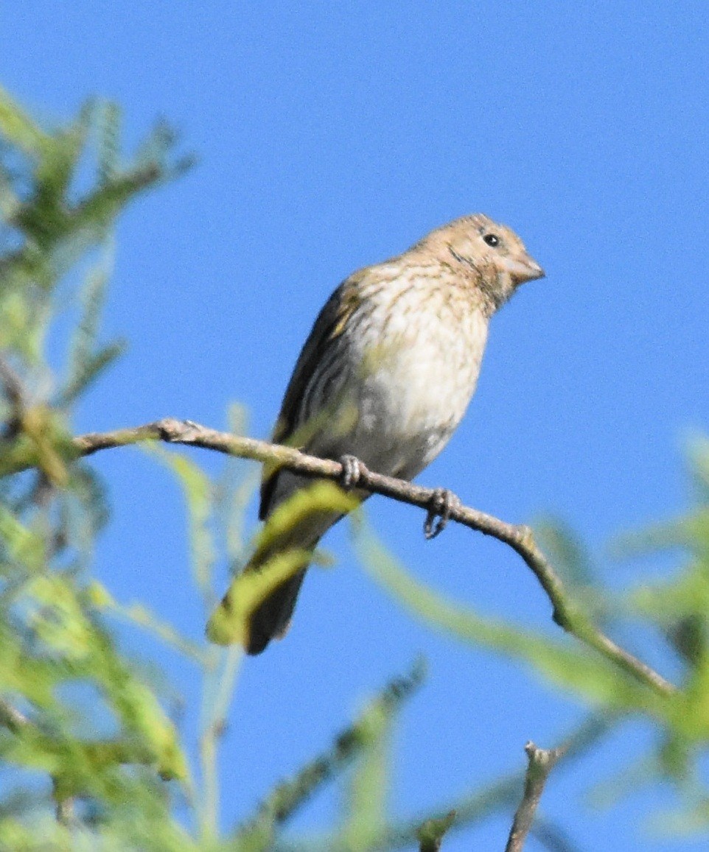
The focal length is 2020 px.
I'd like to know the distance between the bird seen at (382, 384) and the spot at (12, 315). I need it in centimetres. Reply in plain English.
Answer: Roughly 26.4 centimeters in a straight line.
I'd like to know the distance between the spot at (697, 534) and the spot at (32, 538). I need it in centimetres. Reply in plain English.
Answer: Roughly 7.5 centimeters in a straight line.
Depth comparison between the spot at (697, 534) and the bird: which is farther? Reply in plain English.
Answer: The bird, it's more distant.
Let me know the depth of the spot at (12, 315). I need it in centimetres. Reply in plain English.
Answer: Roughly 22.9 centimeters from the viewpoint.
